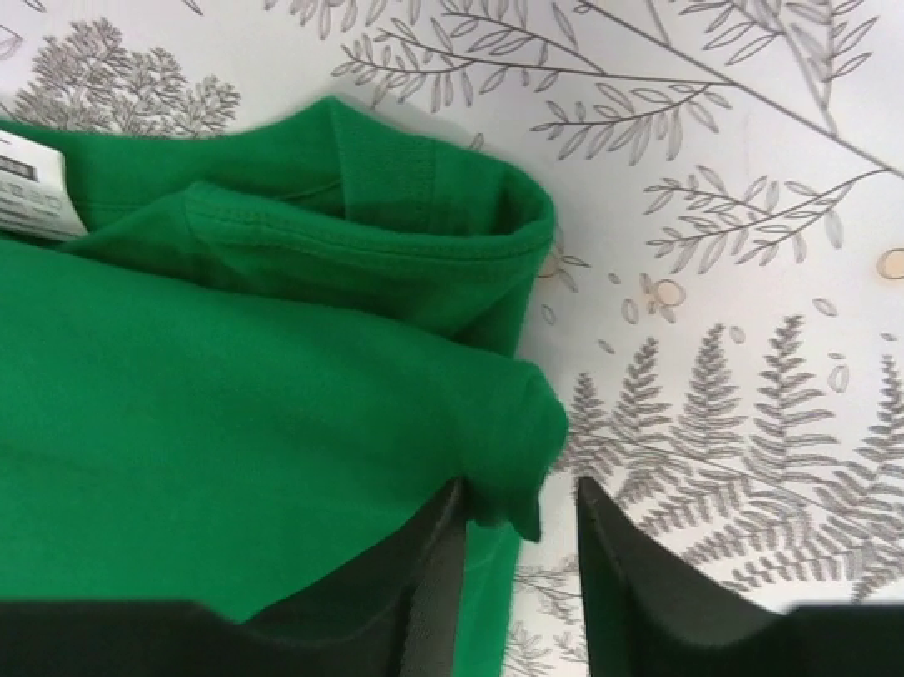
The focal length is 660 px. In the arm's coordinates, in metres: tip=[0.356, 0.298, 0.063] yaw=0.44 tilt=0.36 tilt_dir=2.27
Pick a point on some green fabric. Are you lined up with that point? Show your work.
Green fabric: pixel (247, 373)
Going straight down, the gripper lands at: (520, 490)
Offset right in the image ≈ -0.057 m
Offset up in the image ≈ 0.028 m
Image right, in the arm's axes = (cos(yaw), sin(yaw)) = (cos(0.44), sin(0.44)) = (0.905, 0.426)
Image up, in the arm's axes = (-sin(yaw), cos(yaw)) = (-0.426, 0.905)
Move = offset right × image right + offset up × image up = -0.057 × (0.905, 0.426) + 0.028 × (-0.426, 0.905) = (-0.064, 0.001) m
Target = tip + move = (0.356, 0.298) + (-0.064, 0.001) = (0.292, 0.299) m
Distance to move = √((-0.064)² + 0.001²) = 0.064 m
Lined up (within 0.02 m)? 0.064 ≥ 0.02, so no
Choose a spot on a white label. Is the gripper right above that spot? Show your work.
White label: pixel (32, 203)
Going straight down, the gripper lands at: (520, 490)
Offset right in the image ≈ -0.124 m
Offset up in the image ≈ 0.055 m
Image right, in the arm's axes = (cos(yaw), sin(yaw)) = (cos(0.44), sin(0.44)) = (0.905, 0.426)
Image up, in the arm's axes = (-sin(yaw), cos(yaw)) = (-0.426, 0.905)
Move = offset right × image right + offset up × image up = -0.124 × (0.905, 0.426) + 0.055 × (-0.426, 0.905) = (-0.136, -0.003) m
Target = tip + move = (0.356, 0.298) + (-0.136, -0.003) = (0.220, 0.295) m
Distance to move = √((-0.136)² + (-0.003)²) = 0.136 m
Lined up (within 0.02 m)? 0.136 ≥ 0.02, so no
